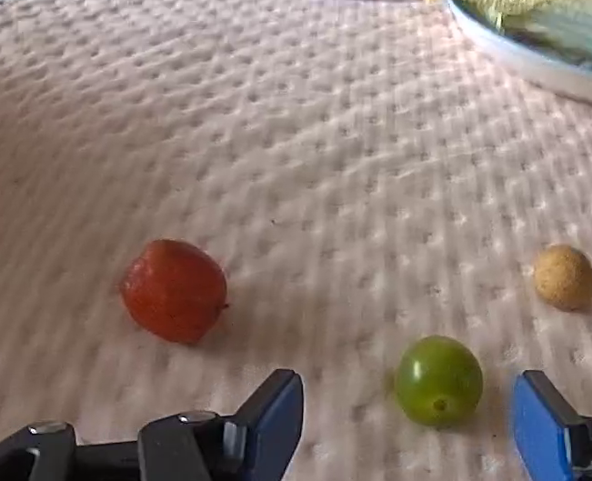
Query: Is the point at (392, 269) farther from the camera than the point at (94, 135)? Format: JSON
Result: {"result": false}
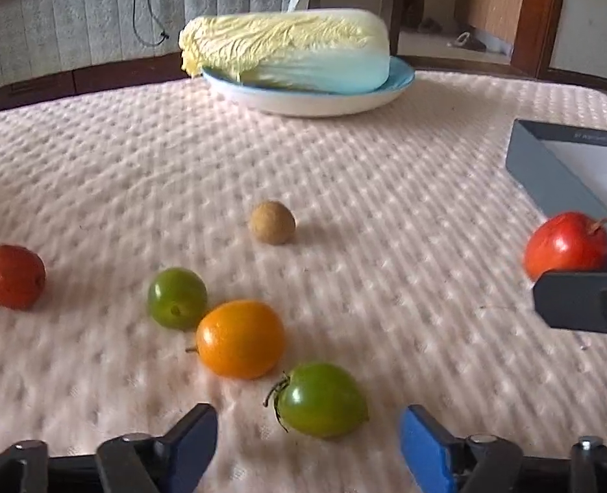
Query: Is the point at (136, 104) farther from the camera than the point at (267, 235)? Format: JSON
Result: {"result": true}
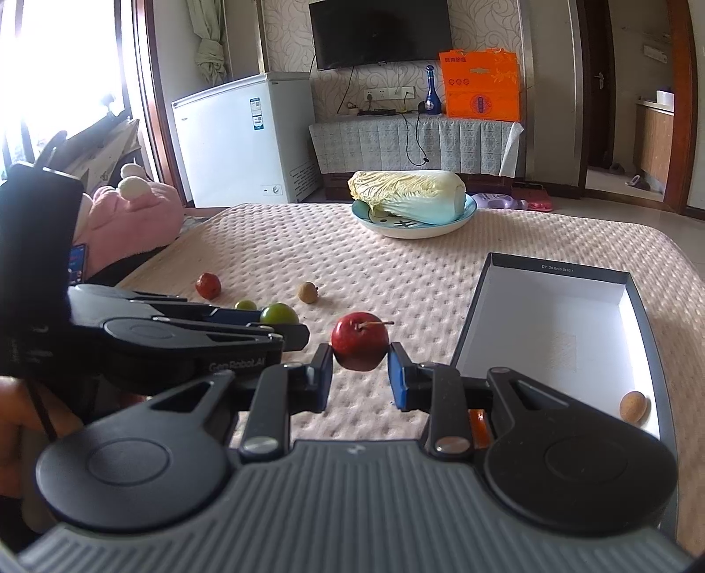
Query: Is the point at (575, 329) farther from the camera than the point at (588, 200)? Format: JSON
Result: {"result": false}
